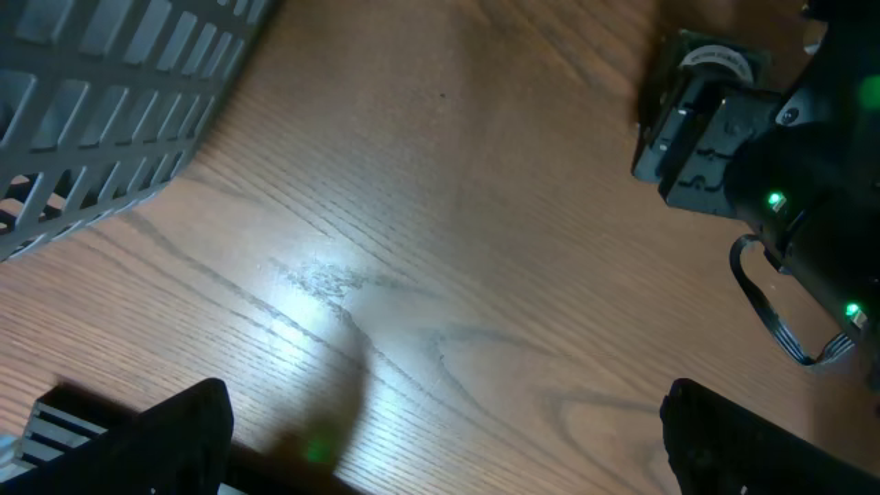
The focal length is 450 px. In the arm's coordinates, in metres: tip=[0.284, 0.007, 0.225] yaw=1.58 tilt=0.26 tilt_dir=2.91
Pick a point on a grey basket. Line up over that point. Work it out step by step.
Grey basket: pixel (120, 66)
Where the gripper would land: (421, 228)
Offset right in the picture ≈ -0.111 m
Offset up in the picture ≈ 0.083 m
Picture right, in the arm's axes = (cos(yaw), sin(yaw)) = (cos(1.58), sin(1.58)) = (-0.009, 1.000)
Picture up, in the arm's axes = (-sin(yaw), cos(yaw)) = (-1.000, -0.009)
Move = offset right * picture right + offset up * picture up = -0.111 * (-0.009, 1.000) + 0.083 * (-1.000, -0.009) = (-0.082, -0.112) m
Target = tip + move = (0.284, 0.007) + (-0.082, -0.112) = (0.202, -0.105) m
Length of the move = sqrt((-0.082)^2 + (-0.112)^2) = 0.139 m
Lined up already (within 0.02 m)? 0.139 >= 0.02, so no
